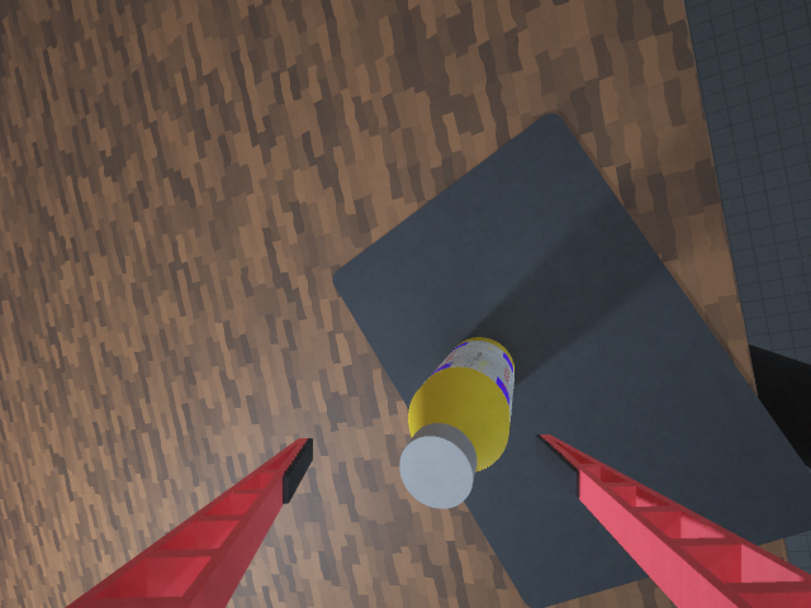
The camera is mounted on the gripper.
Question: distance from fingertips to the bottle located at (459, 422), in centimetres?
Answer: The bottle located at (459, 422) is located 2 centimetres from the end effector's fingertips.

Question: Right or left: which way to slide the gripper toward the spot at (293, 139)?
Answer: To grasp the spot at (293, 139), the jaws have to slide left.

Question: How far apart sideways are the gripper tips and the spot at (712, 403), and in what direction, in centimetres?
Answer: The horizontal offset in the image from the tool tip to the spot at (712, 403) is 20 centimetres right.

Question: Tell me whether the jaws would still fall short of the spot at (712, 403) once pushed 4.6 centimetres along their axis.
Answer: Yes

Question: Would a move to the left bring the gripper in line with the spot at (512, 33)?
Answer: No

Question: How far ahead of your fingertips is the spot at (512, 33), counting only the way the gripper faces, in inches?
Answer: To be level with the spot at (512, 33), the gripper must still advance 5 inches.

